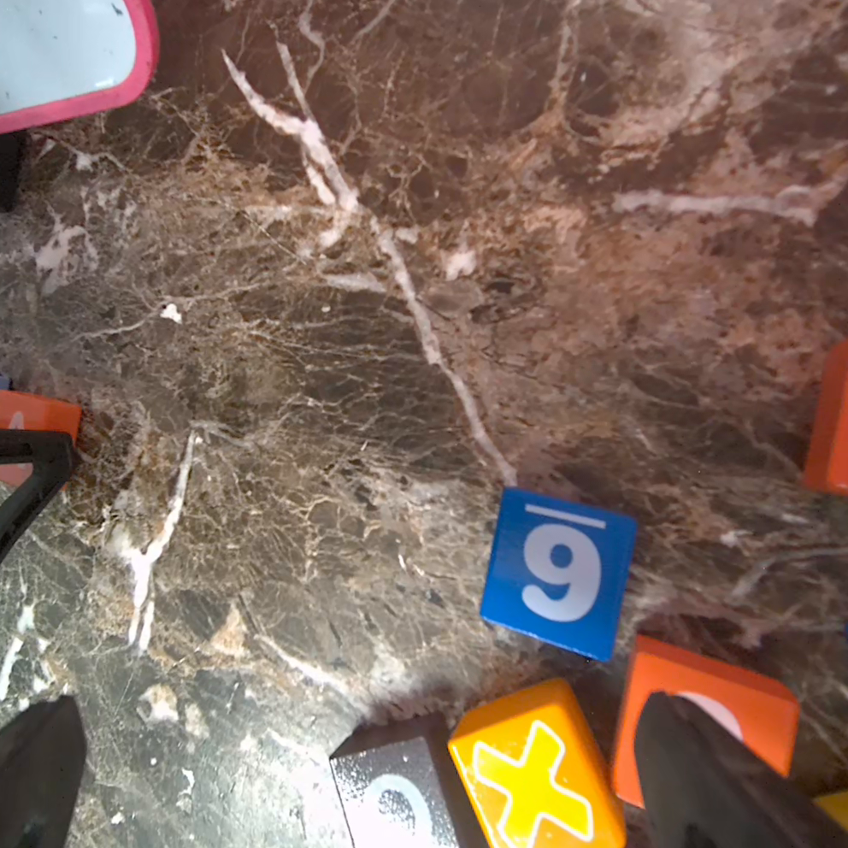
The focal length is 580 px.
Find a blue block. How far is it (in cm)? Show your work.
Pixel: (559, 564)
Edges: (543, 640), (573, 504)
Span in the image = √((573 - 543)² + (640 - 504)²) = 139 px
True span ≈ 3.0 cm
Depth = focal length × true span / span in the image = 580 × 3.0 / 139 = 12.5 cm
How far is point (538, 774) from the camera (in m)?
0.125
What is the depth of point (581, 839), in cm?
12.0
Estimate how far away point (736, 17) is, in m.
0.139
